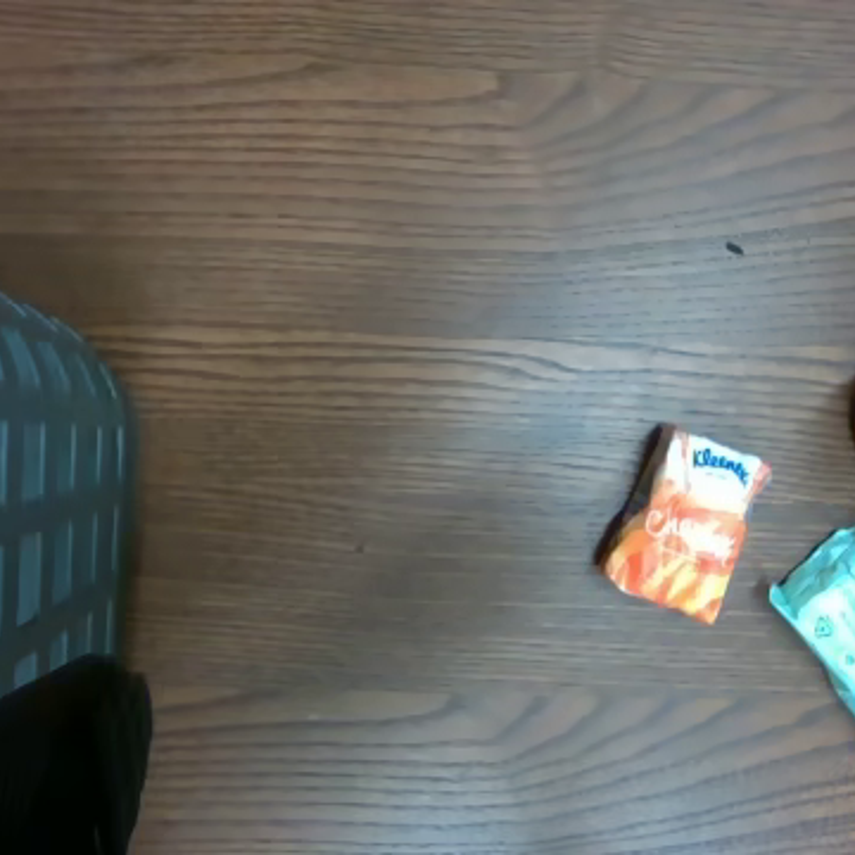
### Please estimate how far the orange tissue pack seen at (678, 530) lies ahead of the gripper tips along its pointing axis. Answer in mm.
204 millimeters

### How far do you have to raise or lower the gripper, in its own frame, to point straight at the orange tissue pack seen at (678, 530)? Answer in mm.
down by 110 millimeters

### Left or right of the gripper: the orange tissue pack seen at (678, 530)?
right

